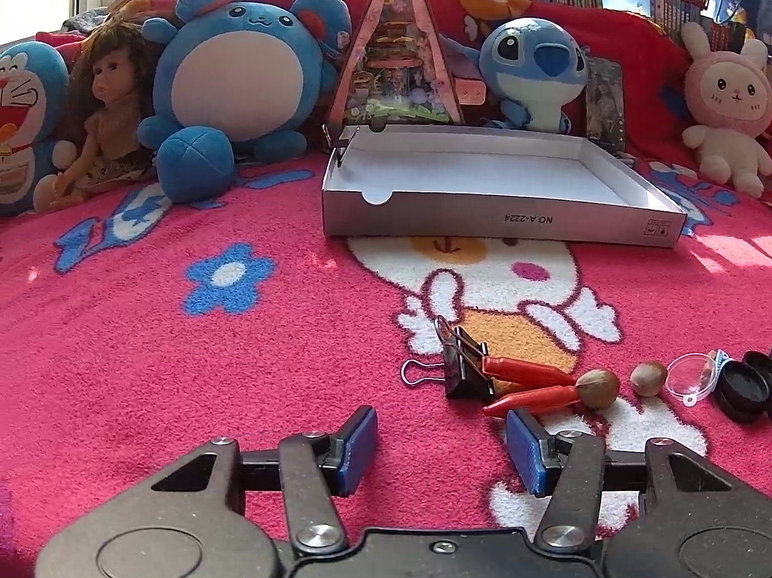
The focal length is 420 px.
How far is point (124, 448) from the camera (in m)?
0.138
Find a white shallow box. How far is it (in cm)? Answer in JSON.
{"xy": [404, 180], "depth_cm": 38.0}
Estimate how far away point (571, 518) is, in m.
0.065
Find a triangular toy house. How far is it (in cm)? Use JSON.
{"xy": [395, 77], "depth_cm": 43.6}
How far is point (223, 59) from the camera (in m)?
0.325
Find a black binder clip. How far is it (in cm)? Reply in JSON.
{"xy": [463, 379], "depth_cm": 17.7}
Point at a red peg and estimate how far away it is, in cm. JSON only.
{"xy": [528, 374], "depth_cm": 18.3}
